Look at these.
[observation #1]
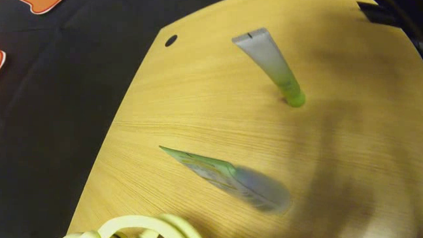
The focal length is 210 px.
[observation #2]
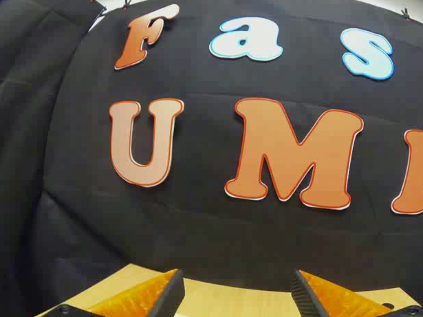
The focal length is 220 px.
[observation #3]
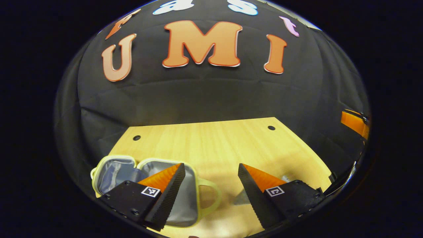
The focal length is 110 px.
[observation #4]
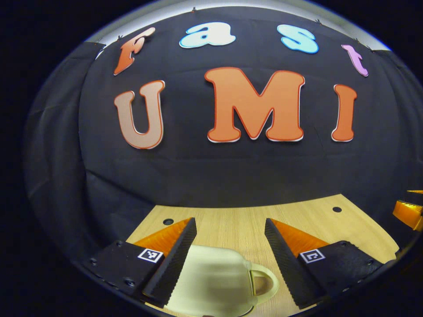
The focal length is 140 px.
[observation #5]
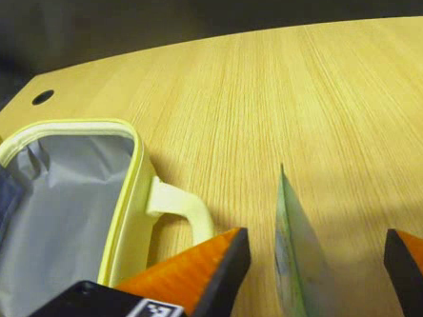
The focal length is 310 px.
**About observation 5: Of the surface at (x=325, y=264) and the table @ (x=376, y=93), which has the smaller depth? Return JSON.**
{"answer": "surface at (x=325, y=264)"}

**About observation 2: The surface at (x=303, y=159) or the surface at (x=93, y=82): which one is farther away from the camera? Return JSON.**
{"answer": "surface at (x=93, y=82)"}

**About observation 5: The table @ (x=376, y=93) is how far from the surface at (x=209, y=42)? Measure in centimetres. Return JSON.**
{"answer_cm": 35.1}

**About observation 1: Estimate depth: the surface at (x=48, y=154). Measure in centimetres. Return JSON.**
{"answer_cm": 44.5}

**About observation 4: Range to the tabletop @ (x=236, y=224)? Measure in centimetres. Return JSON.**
{"answer_cm": 60.2}

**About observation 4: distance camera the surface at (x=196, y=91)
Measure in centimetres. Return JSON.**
{"answer_cm": 49.6}

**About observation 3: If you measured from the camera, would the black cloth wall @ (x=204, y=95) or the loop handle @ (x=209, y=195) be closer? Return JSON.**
{"answer": "loop handle"}

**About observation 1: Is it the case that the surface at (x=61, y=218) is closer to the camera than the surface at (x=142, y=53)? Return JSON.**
{"answer": true}

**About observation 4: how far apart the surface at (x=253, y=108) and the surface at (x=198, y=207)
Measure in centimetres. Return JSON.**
{"answer_cm": 60.0}

